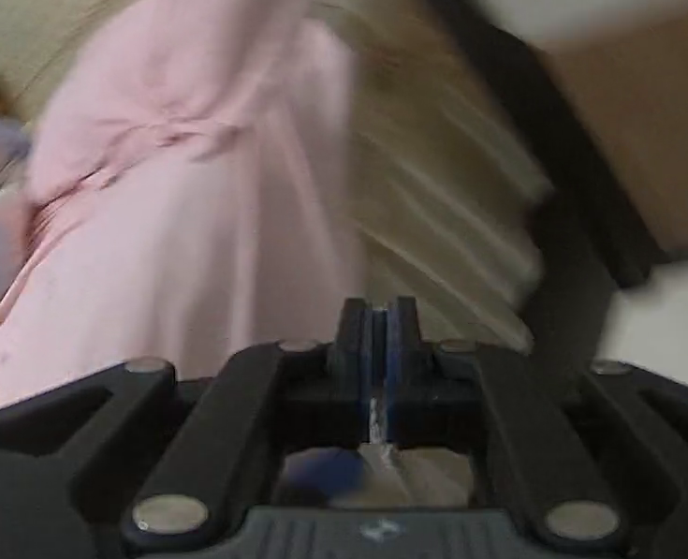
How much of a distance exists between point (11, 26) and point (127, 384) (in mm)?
1496

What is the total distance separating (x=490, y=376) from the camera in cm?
9.1

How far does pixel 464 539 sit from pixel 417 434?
3.6 centimetres

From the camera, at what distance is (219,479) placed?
0.223 ft

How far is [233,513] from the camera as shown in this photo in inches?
2.61

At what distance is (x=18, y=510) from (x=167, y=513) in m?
0.01

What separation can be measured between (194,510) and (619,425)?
0.05 m

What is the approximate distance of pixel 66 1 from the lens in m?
1.18

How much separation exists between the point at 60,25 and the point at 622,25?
4.048 feet

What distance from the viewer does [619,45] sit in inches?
11.88

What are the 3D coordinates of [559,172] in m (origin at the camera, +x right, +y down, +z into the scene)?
(0.119, -0.057, 0.372)

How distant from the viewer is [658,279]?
0.41 meters

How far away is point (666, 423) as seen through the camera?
74 mm

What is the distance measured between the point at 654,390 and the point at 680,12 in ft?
0.85

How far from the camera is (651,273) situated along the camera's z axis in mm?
409

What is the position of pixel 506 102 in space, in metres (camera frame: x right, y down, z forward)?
(0.085, -0.091, 0.351)

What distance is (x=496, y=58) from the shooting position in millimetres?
337

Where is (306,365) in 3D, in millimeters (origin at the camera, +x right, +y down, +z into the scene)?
(-5, 13, 102)
